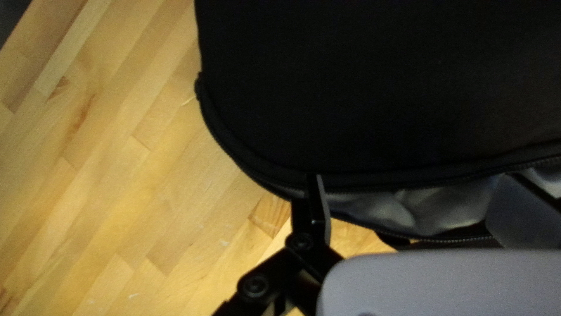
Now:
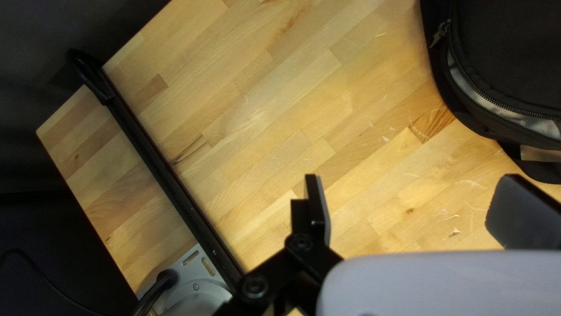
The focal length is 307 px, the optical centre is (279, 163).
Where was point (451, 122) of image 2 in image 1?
hidden
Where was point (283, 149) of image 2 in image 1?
[101, 287]
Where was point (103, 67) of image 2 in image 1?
out of view
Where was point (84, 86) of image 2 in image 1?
out of view
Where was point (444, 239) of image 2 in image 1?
out of view
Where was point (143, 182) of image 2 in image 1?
out of view
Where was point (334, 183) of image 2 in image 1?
out of view
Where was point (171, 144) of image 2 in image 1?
out of view
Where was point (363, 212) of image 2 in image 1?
out of view
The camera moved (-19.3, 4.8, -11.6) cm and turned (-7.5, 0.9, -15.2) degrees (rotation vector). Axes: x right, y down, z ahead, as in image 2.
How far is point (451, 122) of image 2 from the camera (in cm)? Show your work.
Match in image 1: hidden, so can't triangulate
Depth by eye ≈ 36.4 cm
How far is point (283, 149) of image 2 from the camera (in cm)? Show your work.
Match in image 1: (101, 287)
Lens distortion: small
Without the rotation = (101, 287) rotated by (7.5, -0.9, 15.2) degrees = (80, 194)
Disparity in x = 80 - 283 = -203 px
Pixels from centre = 80 - 279 = -199 px
Depth = (focal length · move right - pixels from centre · move ahead) / disparity = (307 · (-19.3) - (-199) · (-11.6)) / (-203) = (-5925.1 - 2308.4) / (-203) = -8233.5 / (-203) = 40.6 cm
